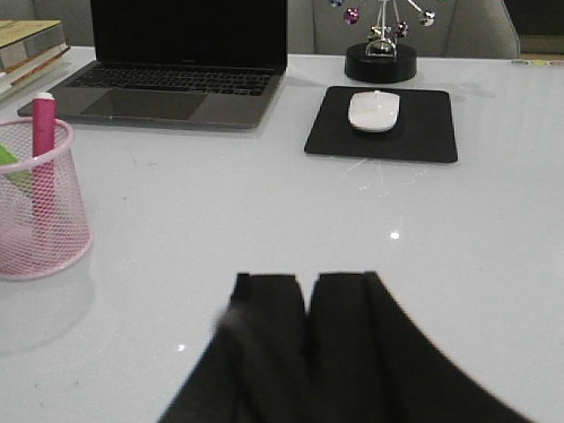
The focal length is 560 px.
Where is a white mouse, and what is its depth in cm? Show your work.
Pixel: (373, 109)
Endpoints: (348, 111), (398, 111)
Size in the image = 398 - 348 = 50 px
Physical size ≈ 5.8 cm
Distance = focal length × physical size / size in the image = 560 × 5.8 / 50 = 65.0 cm
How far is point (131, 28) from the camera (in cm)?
84.8
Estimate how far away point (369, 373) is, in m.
0.088
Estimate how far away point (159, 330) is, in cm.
38.0
